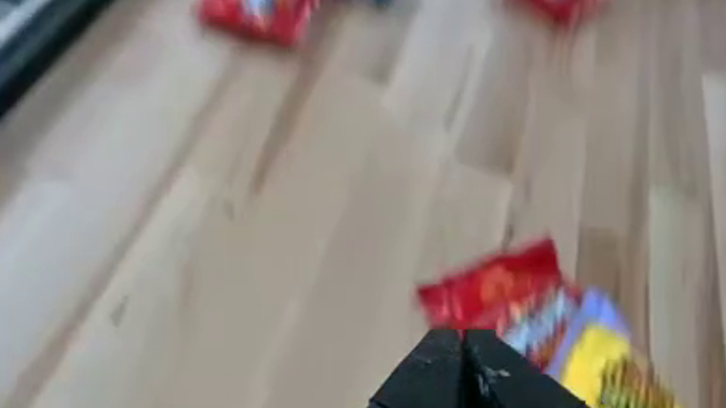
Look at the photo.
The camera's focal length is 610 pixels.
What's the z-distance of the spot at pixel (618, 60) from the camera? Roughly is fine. 454 millimetres
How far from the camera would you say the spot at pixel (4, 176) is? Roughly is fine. 317 millimetres
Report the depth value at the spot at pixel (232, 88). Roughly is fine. 379 millimetres
